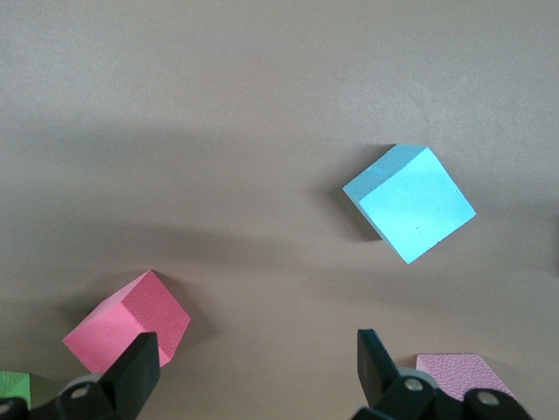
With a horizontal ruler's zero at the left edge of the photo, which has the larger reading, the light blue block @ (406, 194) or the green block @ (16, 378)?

the light blue block

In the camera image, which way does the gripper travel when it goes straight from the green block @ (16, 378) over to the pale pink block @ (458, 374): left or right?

right

